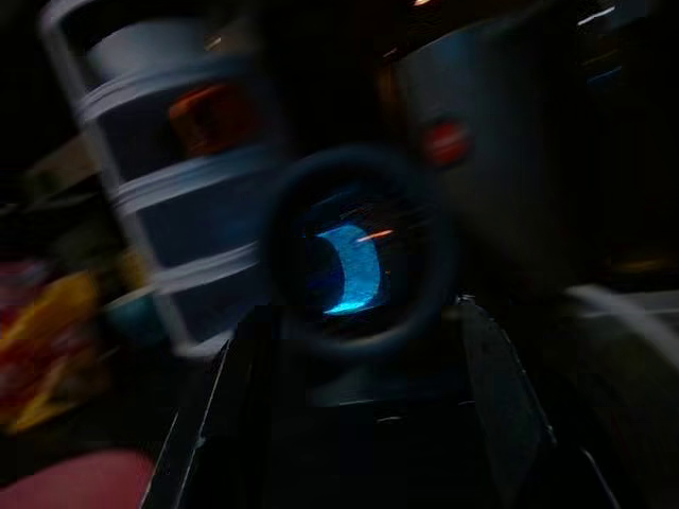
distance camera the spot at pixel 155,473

~61 mm

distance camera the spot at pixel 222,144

~492 mm

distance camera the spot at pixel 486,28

~367 mm

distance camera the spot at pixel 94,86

~463 mm

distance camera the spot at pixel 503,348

~87 mm

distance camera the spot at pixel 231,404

~70 mm

